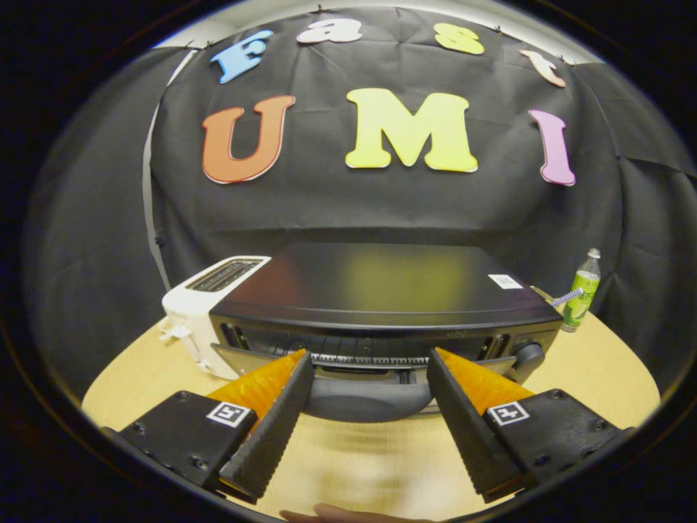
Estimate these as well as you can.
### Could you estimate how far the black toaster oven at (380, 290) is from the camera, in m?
0.211m

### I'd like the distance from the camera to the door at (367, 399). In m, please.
0.119m

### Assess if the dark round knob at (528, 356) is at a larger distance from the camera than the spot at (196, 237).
No

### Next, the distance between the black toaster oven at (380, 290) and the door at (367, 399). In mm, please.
114mm

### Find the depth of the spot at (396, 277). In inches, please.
9.4in

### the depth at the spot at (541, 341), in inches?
5.7in

